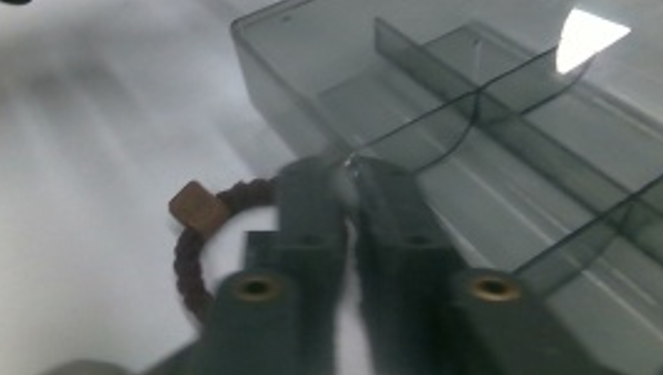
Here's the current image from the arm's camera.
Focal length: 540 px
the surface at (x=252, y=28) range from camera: 19.1 cm
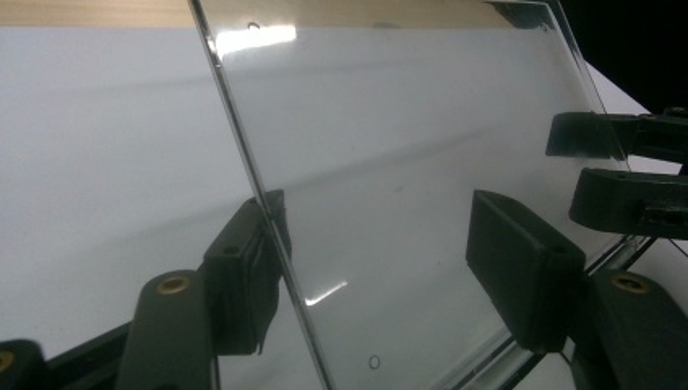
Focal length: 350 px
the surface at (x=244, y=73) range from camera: 20.1 cm
